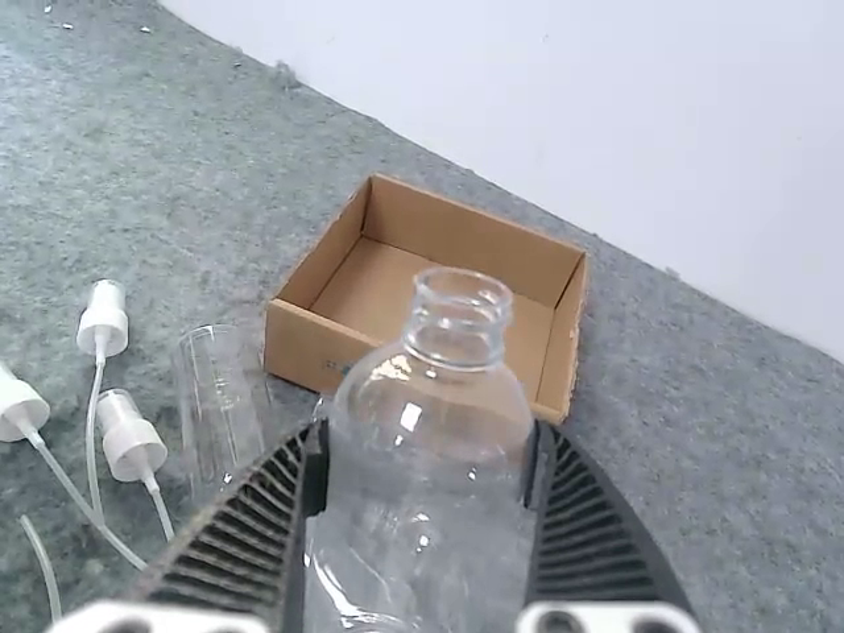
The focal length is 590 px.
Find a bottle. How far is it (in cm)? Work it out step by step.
Pixel: (417, 427)
Edge pixels: (330, 450), (524, 450)
Span in pixels = 524 − 330 = 194 px
Real span ≈ 4.2 cm
Depth = focal length × real span ÷ span in pixels = 590 × 4.2 ÷ 194 = 12.8 cm
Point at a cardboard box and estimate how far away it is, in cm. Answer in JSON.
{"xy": [344, 302], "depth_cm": 39.7}
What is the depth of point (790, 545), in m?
0.345
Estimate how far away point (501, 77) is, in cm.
53.6
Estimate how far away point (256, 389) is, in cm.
32.0
